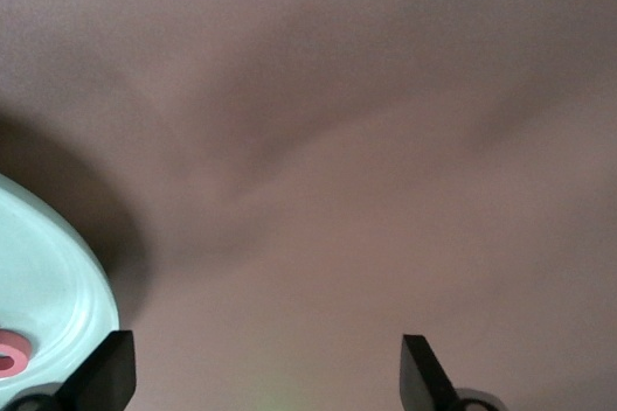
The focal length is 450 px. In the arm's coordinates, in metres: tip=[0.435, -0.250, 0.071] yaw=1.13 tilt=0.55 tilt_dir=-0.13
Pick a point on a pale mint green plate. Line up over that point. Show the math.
Pale mint green plate: pixel (5, 262)
Going straight down, the gripper lands at: (246, 219)
Gap right in the picture ≈ -0.114 m
Gap up in the picture ≈ -0.002 m
Picture right, in the arm's axes = (cos(yaw), sin(yaw)) = (cos(1.13), sin(1.13)) = (0.427, 0.904)
Picture up, in the arm's axes = (-sin(yaw), cos(yaw)) = (-0.904, 0.427)
Move = gap right * picture right + gap up * picture up = -0.114 * (0.427, 0.904) + (-0.002) * (-0.904, 0.427) = (-0.047, -0.104) m
Target = tip + move = (0.435, -0.250) + (-0.047, -0.104) = (0.388, -0.354) m
Length of the move = sqrt((-0.047)^2 + (-0.104)^2) = 0.114 m
Lined up to begin with (within 0.02 m)? 0.114 >= 0.02, so no
